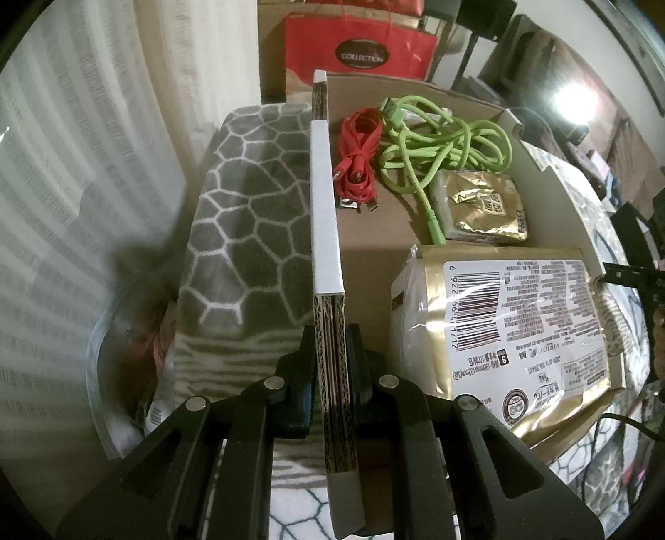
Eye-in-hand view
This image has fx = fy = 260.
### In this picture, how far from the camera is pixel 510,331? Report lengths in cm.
In camera coordinates, pixel 510,331 has a depth of 9.8 cm.

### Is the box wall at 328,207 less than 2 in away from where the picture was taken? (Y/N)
N

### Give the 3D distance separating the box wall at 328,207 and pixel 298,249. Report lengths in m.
The 3D distance between the box wall at 328,207 and pixel 298,249 comes to 0.065 m.

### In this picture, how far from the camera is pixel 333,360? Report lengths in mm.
The camera sees pixel 333,360 at a depth of 86 mm.

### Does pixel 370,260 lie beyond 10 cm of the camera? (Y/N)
Y

